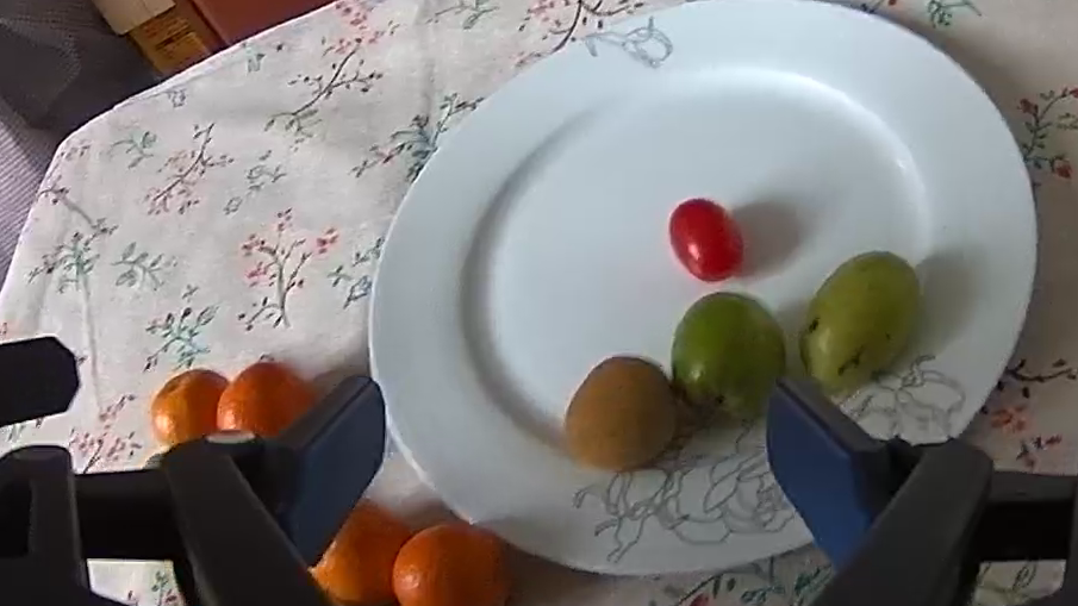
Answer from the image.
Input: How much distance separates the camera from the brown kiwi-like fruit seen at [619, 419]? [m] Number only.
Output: 0.215
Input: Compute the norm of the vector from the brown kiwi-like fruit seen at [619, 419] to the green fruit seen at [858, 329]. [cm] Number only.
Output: 6.3
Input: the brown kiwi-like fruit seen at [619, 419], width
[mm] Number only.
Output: 29
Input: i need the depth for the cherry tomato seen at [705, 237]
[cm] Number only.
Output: 25.1
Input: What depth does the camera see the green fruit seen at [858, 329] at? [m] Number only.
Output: 0.205
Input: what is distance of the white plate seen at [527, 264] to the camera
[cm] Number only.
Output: 28.6
